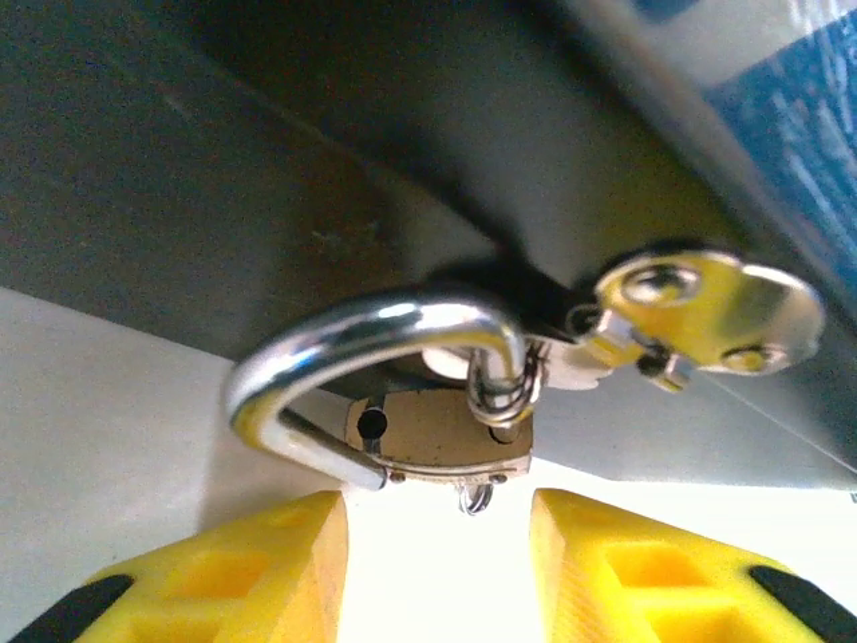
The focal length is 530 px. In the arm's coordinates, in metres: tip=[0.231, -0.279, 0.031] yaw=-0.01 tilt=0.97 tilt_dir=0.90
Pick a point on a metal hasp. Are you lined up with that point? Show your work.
Metal hasp: pixel (710, 314)
Going straight down, the gripper lands at: (370, 509)
Error right in the picture ≈ -0.008 m, after correcting for the viewing angle (in raw pixels, the point is right of the landing spot)
Error up in the picture ≈ 0.024 m
Picture right, in the arm's axes = (cos(yaw), sin(yaw)) = (cos(-0.01), sin(-0.01)) = (1.000, -0.010)
Picture up, in the arm's axes = (-sin(yaw), cos(yaw)) = (0.010, 1.000)
Move = error right × picture right + error up × picture up = -0.008 × (1.000, -0.010) + 0.024 × (0.010, 1.000) = (-0.008, 0.024) m
Target = tip + move = (0.231, -0.279) + (-0.008, 0.024) = (0.223, -0.255) m
Length of the move = √((-0.008)² + 0.024²) = 0.025 m
Lined up (within 0.02 m)? 0.025 ≥ 0.02, so no
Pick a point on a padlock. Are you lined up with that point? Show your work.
Padlock: pixel (442, 436)
Going straight down, the gripper lands at: (370, 509)
Error right in the picture ≈ 0.000 m
Error up in the picture ≈ 0.014 m
Picture right, in the arm's axes = (cos(yaw), sin(yaw)) = (cos(-0.01), sin(-0.01)) = (1.000, -0.010)
Picture up, in the arm's axes = (-sin(yaw), cos(yaw)) = (0.010, 1.000)
Move = error right × picture right + error up × picture up = 0.000 × (1.000, -0.010) + 0.014 × (0.010, 1.000) = (0.000, 0.014) m
Target = tip + move = (0.231, -0.279) + (0.000, 0.014) = (0.231, -0.265) m
Length of the move = √(0.000² + 0.014²) = 0.014 m
Lined up (within 0.02 m)? 0.014 < 0.02, so yes
